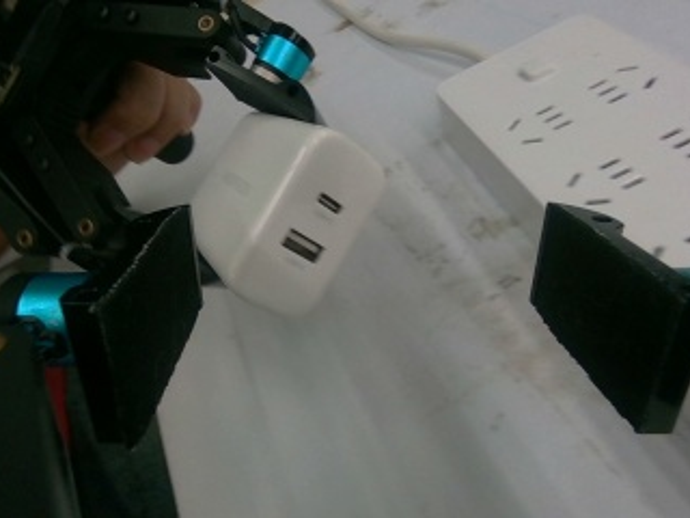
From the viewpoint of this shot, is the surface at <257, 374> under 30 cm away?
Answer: Yes.
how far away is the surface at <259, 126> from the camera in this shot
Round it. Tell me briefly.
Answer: 14 cm or so.
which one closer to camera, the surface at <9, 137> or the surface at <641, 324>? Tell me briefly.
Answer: The surface at <641, 324>, it seems.
